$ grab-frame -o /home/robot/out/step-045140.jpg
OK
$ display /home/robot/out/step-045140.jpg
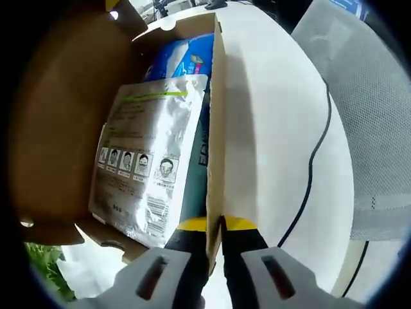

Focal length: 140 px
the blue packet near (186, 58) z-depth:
0.123 m.
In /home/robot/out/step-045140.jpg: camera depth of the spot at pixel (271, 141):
0.143 m.
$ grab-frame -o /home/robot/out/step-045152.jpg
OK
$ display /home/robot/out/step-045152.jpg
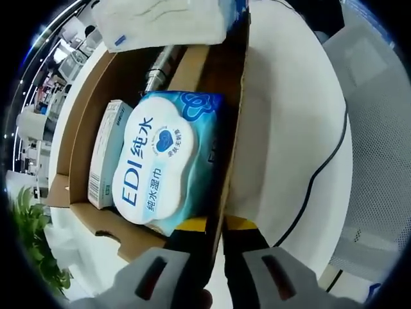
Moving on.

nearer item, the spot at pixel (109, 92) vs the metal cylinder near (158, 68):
The spot at pixel (109, 92).
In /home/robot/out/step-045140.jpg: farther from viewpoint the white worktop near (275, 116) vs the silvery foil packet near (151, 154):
The white worktop.
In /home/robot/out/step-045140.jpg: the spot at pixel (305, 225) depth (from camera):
0.113 m.
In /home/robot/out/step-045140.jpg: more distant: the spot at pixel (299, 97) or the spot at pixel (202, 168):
The spot at pixel (299, 97).
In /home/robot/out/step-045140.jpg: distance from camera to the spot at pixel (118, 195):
0.096 m.
